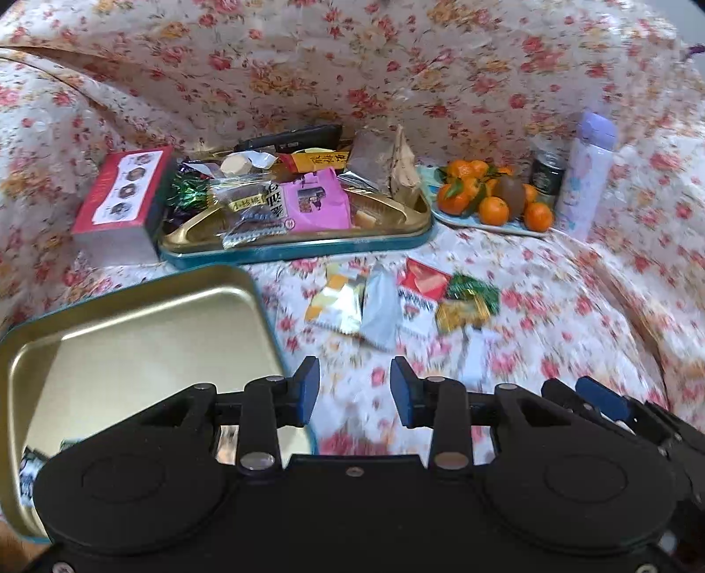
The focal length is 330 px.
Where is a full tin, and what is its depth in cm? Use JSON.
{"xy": [309, 240], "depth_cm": 32.2}
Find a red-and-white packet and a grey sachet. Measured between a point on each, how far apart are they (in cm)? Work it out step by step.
Red-and-white packet: pixel (421, 291), depth ≈ 30.9 cm
Grey sachet: pixel (381, 313), depth ≈ 27.8 cm
Offset across the image ≈ 4.4 cm
Depth offset = 30.9 - 27.8 = 3.1 cm
Distance = √(offset across the image² + depth offset²) = √(4.4² + 3.1²) = 5.4 cm
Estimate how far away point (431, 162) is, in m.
0.48
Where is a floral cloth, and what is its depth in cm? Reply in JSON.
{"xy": [551, 282], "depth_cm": 34.3}
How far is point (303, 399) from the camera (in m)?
0.10
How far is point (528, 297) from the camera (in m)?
0.33
